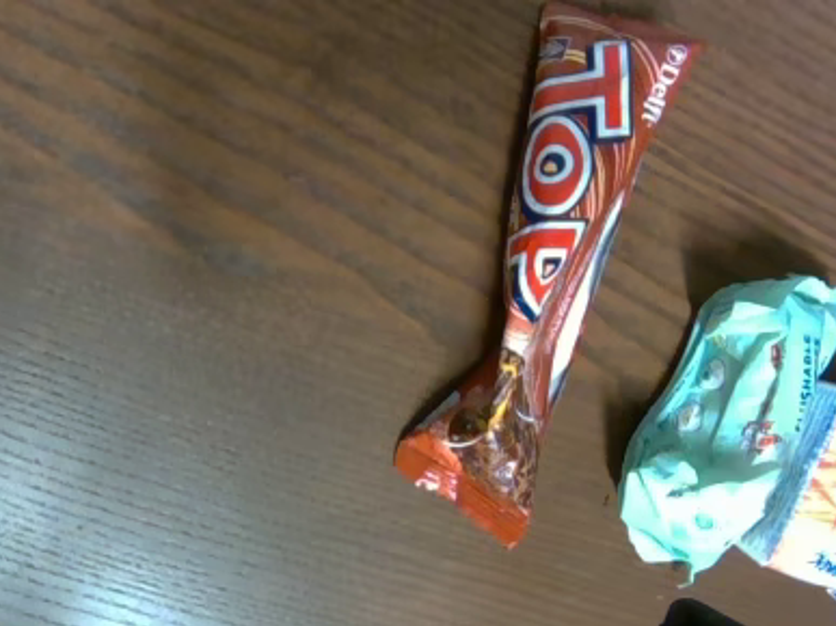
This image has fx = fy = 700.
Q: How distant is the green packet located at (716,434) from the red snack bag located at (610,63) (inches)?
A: Close to 5.1 in.
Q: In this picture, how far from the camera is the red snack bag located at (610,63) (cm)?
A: It's 21.0 cm away.
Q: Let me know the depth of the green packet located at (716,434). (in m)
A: About 0.241 m from the camera.
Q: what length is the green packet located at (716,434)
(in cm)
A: 10.9 cm end to end.
